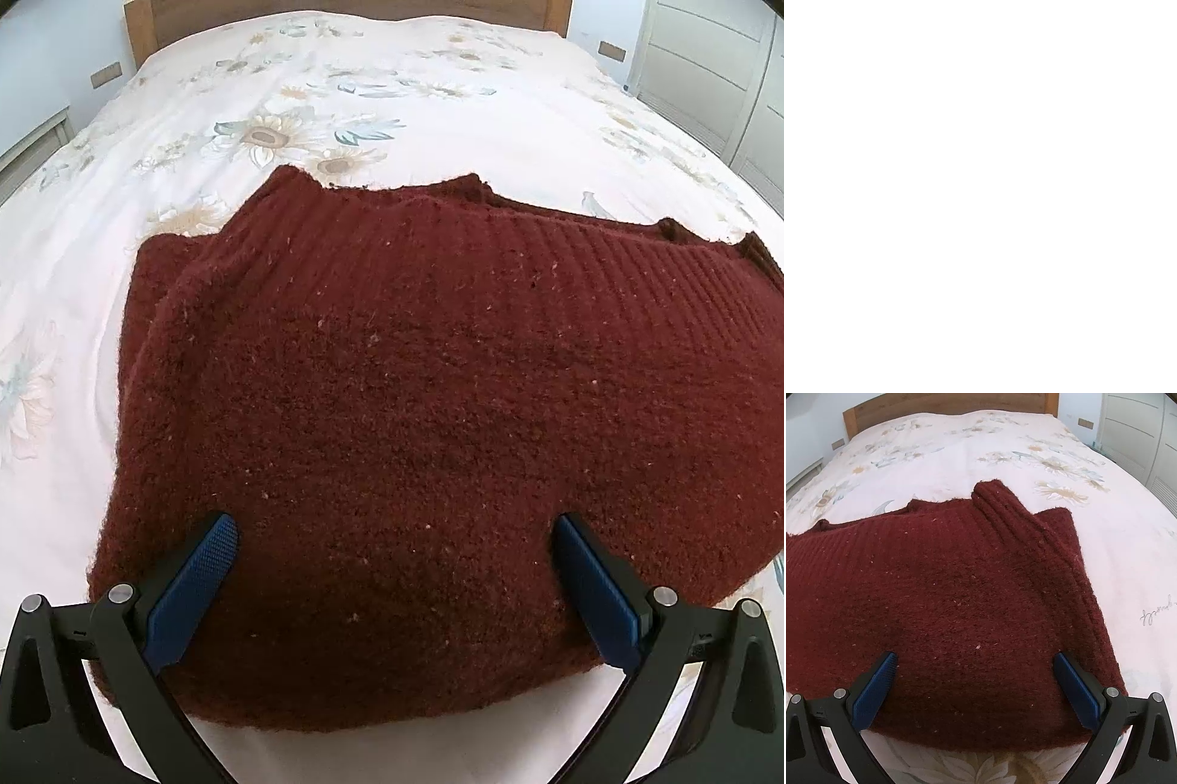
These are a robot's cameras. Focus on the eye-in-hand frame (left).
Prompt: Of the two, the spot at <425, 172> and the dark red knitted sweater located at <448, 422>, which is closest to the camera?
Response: The dark red knitted sweater located at <448, 422>.

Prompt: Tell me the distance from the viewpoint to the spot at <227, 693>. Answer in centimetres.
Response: Around 7.2 cm.

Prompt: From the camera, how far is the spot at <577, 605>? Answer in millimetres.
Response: Around 79 mm.

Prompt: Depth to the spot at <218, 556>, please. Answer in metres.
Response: Around 0.084 m.

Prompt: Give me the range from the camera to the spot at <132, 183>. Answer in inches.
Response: Around 9.8 in.

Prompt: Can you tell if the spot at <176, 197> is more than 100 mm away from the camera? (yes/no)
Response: Yes.

